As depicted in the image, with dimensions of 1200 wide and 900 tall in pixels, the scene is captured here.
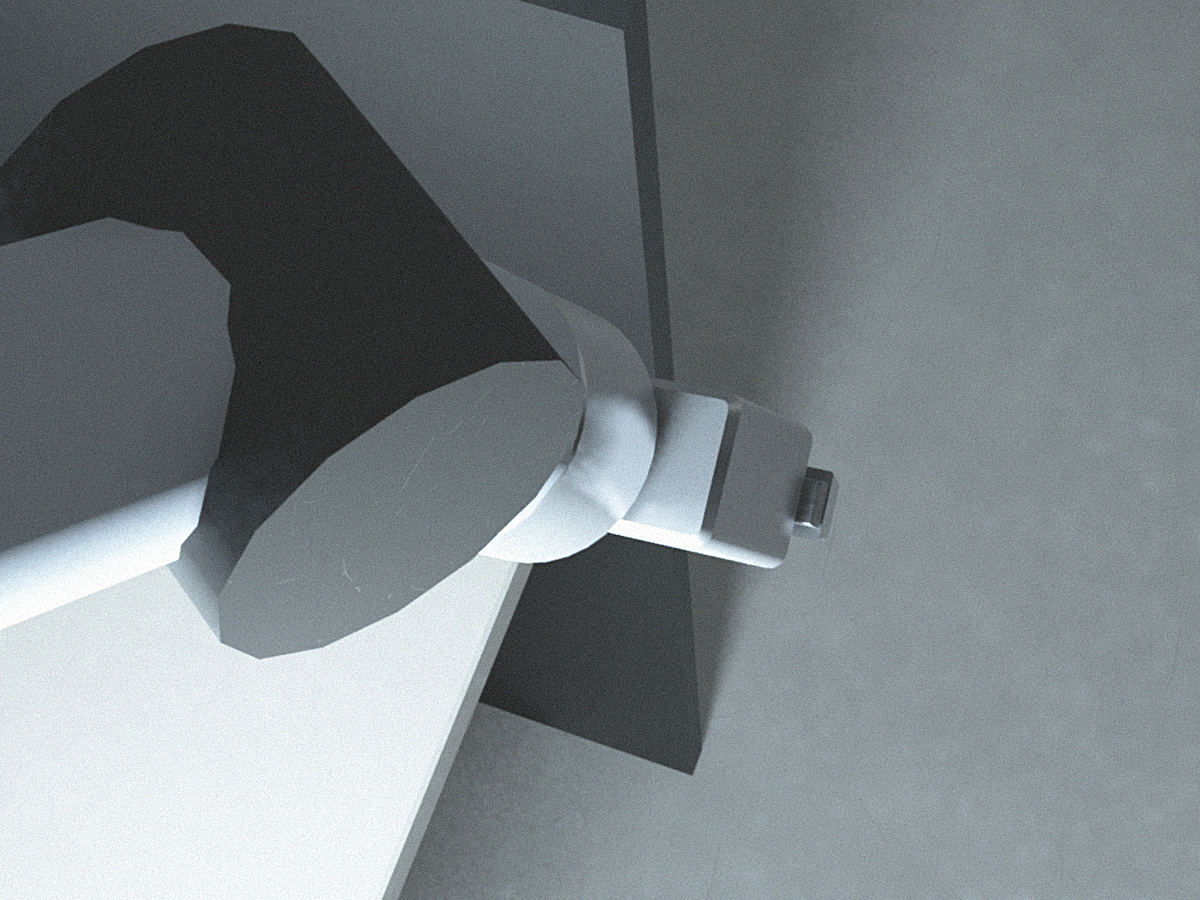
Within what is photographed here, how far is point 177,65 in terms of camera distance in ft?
1.40

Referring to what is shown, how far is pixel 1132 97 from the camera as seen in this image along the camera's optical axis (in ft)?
5.86

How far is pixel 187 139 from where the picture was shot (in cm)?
42.0

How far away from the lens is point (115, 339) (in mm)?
391

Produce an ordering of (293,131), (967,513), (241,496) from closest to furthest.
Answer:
(241,496)
(293,131)
(967,513)

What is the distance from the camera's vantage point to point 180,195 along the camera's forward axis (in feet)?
1.36

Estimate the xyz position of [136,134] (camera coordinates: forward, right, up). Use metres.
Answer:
(0.421, -0.083, 0.057)

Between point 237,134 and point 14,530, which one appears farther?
point 237,134

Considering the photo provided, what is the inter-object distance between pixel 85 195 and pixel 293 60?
1.99 inches

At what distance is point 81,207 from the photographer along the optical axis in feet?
1.38

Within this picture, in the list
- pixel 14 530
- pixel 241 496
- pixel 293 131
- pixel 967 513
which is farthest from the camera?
pixel 967 513

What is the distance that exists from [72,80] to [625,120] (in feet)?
0.86

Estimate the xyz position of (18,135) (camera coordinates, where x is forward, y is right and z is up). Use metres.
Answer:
(1.016, -0.252, 0.137)

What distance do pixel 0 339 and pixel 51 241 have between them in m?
0.03

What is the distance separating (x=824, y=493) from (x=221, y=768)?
0.38m

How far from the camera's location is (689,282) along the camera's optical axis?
174.8 centimetres

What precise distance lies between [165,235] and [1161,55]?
4.929 ft

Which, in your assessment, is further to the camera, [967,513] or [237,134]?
[967,513]

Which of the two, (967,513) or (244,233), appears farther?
(967,513)

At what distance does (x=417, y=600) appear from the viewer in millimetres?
895

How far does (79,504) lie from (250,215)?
6.3 centimetres

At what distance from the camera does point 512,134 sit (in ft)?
2.79

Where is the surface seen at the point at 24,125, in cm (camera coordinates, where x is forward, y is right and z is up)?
(100.4, -24.7, 13.9)
